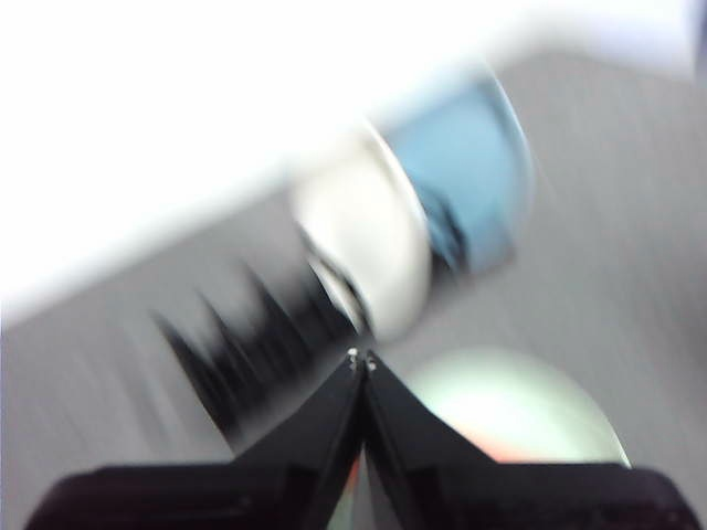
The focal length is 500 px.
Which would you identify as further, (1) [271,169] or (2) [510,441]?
(1) [271,169]

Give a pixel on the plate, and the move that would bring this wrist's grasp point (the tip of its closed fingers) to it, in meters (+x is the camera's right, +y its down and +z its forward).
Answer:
(519, 414), offset (0.153, 0.117, 0.354)

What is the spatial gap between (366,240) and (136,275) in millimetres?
398

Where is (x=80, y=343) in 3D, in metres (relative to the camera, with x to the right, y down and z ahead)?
(-0.386, 0.108, 0.693)

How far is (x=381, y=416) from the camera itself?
9.4cm

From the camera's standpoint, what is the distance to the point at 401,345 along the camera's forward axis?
575 millimetres

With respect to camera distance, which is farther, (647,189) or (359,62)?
(359,62)

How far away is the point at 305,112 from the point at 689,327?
0.617 metres

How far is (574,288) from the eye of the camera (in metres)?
0.593

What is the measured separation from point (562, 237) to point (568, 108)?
0.816 feet

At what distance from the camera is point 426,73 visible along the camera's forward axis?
0.907 meters

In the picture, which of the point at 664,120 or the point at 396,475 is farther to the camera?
the point at 664,120

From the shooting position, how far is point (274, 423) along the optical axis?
510 millimetres

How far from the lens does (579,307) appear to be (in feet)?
1.871

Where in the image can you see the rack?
(254,342)

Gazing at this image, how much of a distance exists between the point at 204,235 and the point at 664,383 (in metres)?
0.626

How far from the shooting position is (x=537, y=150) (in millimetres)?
748

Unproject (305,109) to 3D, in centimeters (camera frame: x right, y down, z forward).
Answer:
(-9.2, -25.6, 82.5)

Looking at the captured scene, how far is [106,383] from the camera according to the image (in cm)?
62.4
